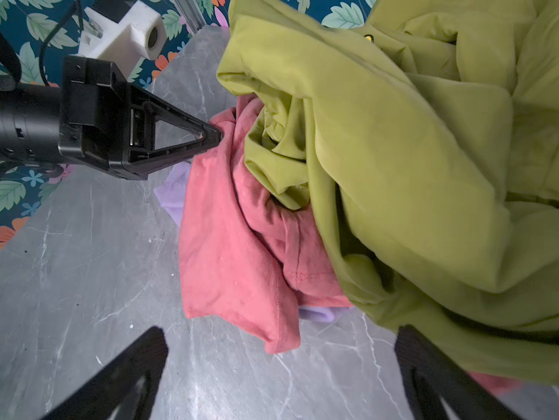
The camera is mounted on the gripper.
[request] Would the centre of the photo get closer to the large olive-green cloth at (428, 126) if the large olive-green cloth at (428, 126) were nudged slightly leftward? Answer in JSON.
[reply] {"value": "yes"}
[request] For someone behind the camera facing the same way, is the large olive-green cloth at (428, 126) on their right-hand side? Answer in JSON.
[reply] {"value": "yes"}
